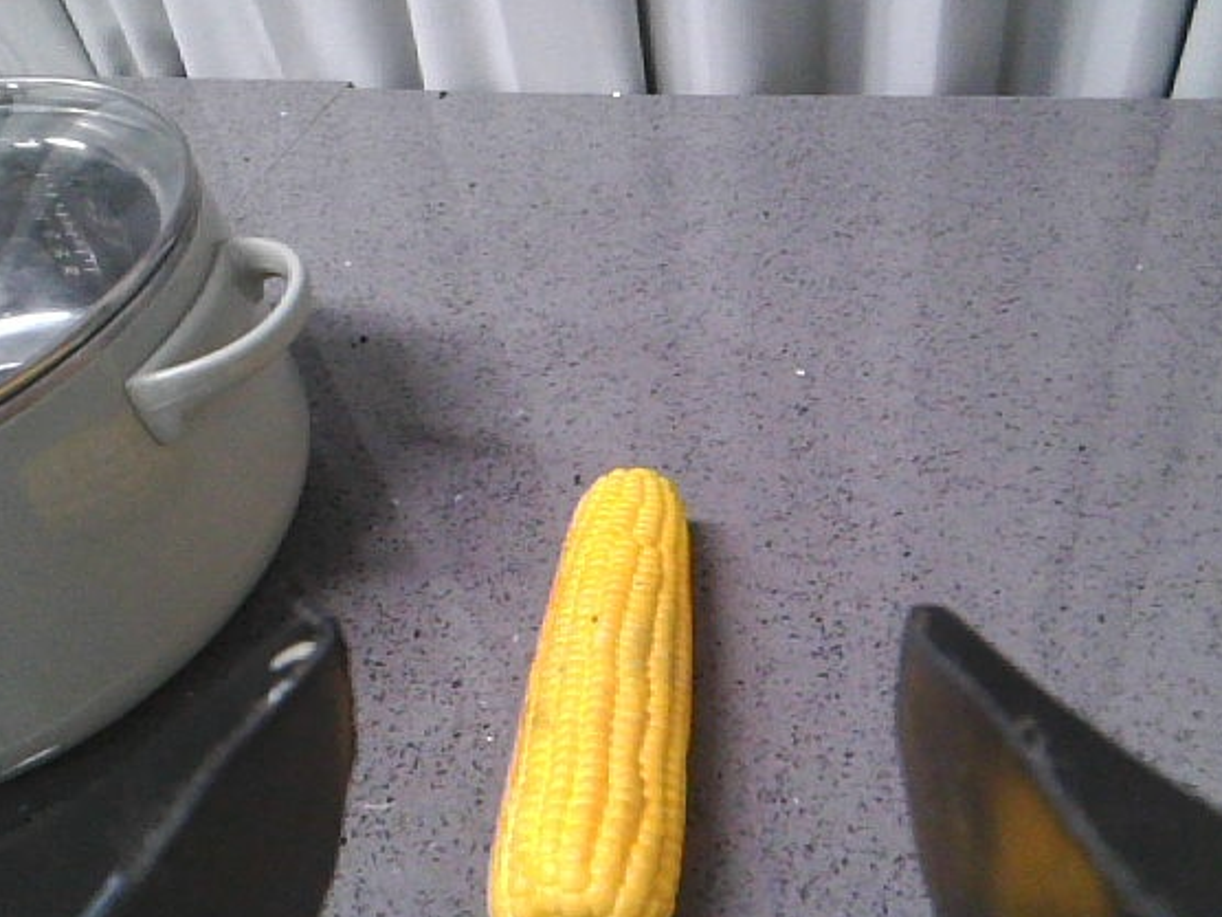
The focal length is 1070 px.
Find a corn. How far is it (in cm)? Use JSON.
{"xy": [587, 843], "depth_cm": 26.5}
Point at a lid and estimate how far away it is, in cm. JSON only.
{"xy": [51, 183], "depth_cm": 41.5}
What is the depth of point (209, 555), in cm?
34.8
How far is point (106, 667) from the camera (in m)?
0.326
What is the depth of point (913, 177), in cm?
56.1
